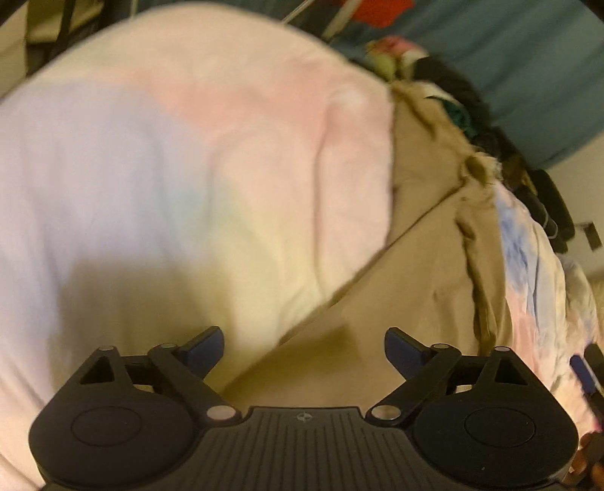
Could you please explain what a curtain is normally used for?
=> A curtain is normally used to block light or provide privacy.
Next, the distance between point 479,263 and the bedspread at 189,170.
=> approx 36.6 centimetres
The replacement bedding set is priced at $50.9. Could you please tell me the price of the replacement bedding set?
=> $50.9
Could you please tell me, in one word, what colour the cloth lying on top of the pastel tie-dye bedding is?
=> Tan
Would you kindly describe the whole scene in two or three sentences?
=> A black two-fingered gripper is seen at the bottom of the view, above a bed with soft pastel, tie-dye style bedding. A crumpled tan cloth lies across the bedding, with a pile of darker items beyond it. A teal curtain hangs in the background.
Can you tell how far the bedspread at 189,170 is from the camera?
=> Roughly 20.7 centimetres.
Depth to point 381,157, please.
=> Point 381,157 sits about 33.6 centimetres away.
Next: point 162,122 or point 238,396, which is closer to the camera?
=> Point 238,396 is nearer the lens.
